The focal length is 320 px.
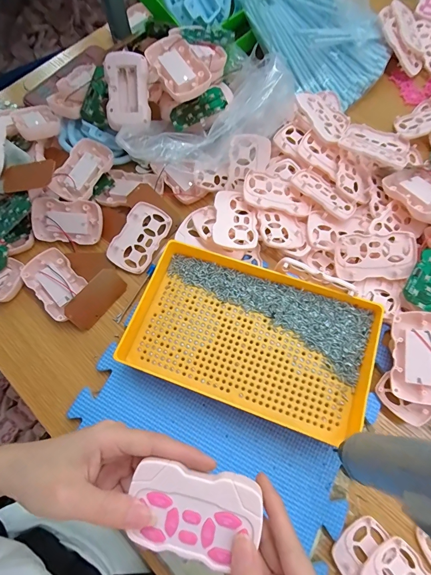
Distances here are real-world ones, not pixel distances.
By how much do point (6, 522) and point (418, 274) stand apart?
0.515 meters

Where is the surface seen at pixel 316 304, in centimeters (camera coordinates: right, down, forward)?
(10.9, 1.9, 34.9)

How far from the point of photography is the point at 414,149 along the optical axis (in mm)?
451

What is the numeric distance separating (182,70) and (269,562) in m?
0.498

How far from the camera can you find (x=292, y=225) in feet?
1.293

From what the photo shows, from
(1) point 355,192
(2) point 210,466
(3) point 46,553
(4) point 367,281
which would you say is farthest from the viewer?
(1) point 355,192

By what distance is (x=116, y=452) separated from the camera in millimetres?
220

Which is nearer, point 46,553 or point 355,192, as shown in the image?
point 46,553

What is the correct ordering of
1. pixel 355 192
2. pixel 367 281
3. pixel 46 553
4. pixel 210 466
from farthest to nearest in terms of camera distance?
pixel 355 192
pixel 367 281
pixel 46 553
pixel 210 466

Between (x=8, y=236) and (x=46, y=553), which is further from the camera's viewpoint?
(x=8, y=236)

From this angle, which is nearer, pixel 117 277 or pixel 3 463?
pixel 3 463

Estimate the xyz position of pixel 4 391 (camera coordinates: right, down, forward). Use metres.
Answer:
(-0.651, 0.321, 0.988)

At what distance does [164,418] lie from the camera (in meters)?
0.335

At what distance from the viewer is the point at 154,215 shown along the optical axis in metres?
0.414

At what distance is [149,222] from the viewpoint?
0.412 m

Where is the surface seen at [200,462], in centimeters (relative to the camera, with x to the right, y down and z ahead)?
(-1.0, 11.8, 21.8)

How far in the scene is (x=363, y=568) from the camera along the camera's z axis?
0.933 feet

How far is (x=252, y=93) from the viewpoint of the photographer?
0.361 metres

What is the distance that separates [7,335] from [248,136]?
37.7cm

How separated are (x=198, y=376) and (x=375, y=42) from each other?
54.6 cm

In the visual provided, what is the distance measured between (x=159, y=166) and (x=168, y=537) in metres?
0.409

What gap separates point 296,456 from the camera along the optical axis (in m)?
0.317

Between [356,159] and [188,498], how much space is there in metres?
0.442
